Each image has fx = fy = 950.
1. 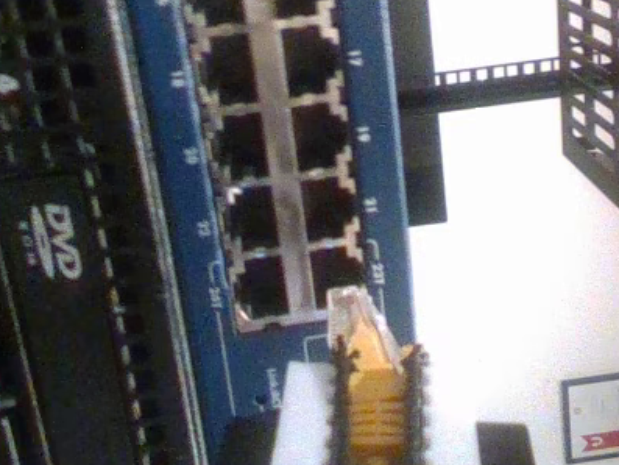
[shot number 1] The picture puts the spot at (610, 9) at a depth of 48.9 cm.
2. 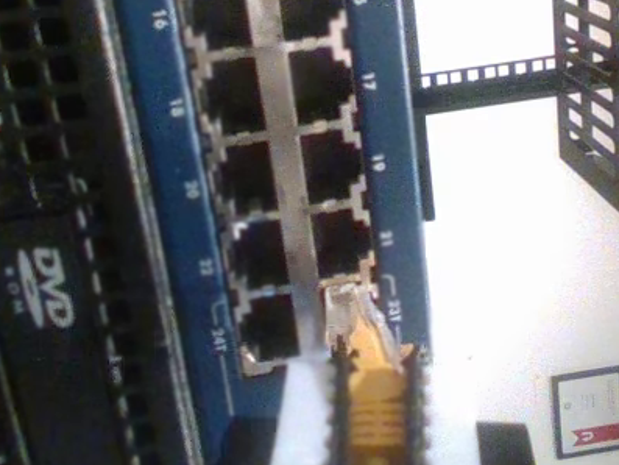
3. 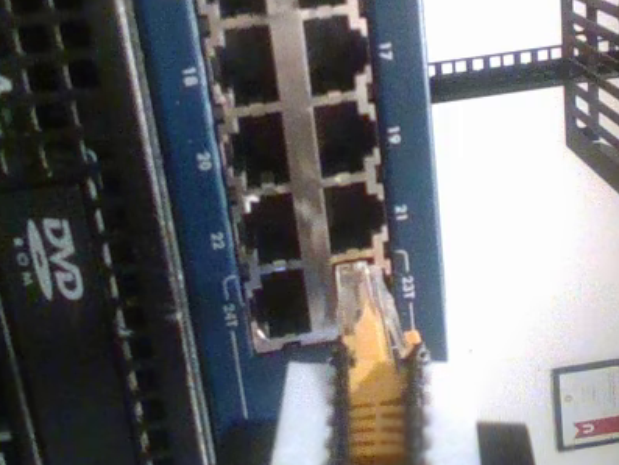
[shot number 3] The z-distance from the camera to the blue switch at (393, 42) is 14.8 cm.
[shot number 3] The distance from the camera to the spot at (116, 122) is 14.0 cm.
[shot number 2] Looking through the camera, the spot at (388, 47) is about 15.0 cm away.
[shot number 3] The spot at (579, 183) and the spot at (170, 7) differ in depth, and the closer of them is the spot at (170, 7).
